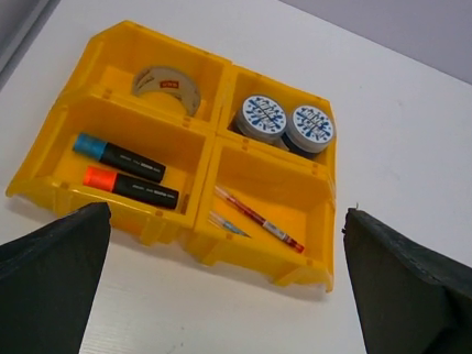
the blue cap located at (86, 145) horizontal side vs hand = Left
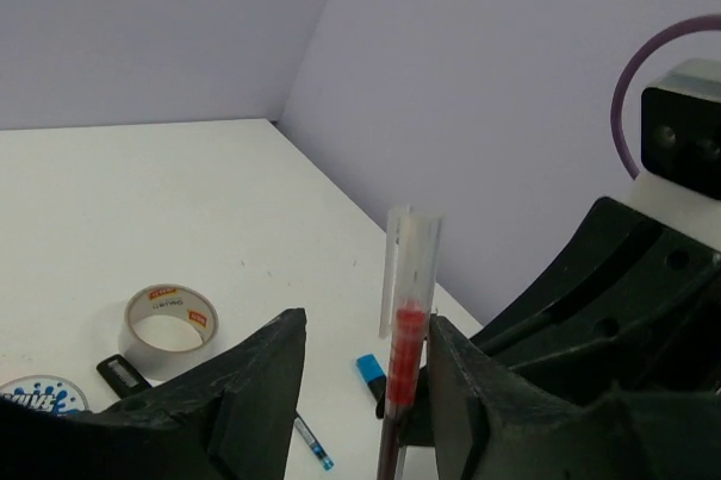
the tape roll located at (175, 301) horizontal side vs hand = Left
